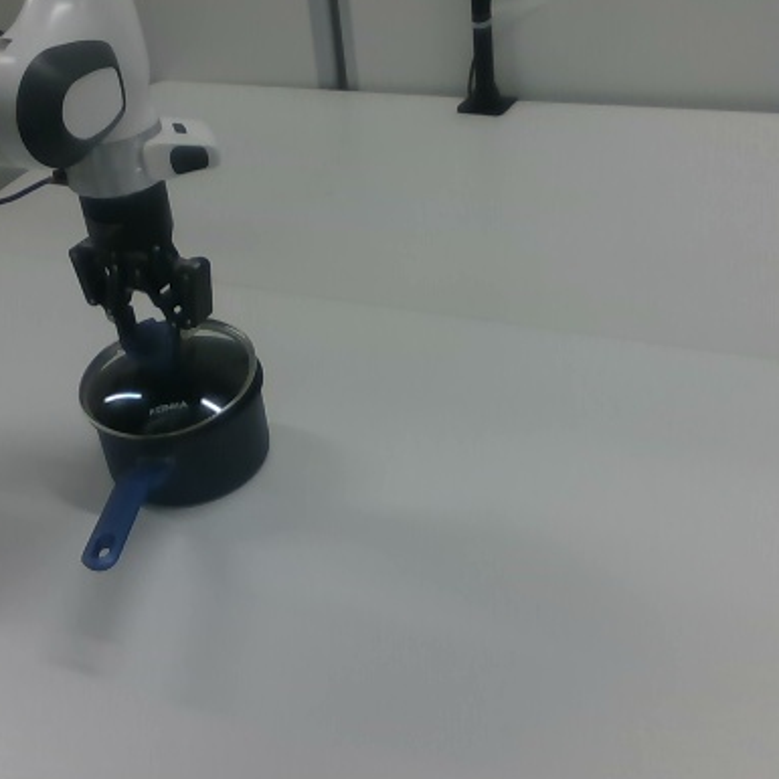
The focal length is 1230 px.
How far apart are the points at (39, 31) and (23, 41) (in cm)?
1.5
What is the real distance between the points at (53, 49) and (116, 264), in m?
0.234
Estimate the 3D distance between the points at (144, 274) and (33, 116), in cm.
22.1
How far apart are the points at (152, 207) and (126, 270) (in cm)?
7.7
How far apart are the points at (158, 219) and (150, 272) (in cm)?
5.2
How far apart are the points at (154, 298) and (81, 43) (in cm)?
24.7
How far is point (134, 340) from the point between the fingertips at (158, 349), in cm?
3.0
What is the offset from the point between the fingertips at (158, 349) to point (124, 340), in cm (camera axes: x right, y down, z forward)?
-3.2, -0.8, 0.2
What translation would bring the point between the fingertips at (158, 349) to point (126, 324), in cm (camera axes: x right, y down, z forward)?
-3.0, -2.3, 0.0
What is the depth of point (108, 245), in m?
1.047
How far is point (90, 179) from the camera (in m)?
1.006
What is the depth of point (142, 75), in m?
0.989
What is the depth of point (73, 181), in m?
1.018
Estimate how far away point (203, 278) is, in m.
1.069
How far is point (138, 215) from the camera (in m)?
1.032
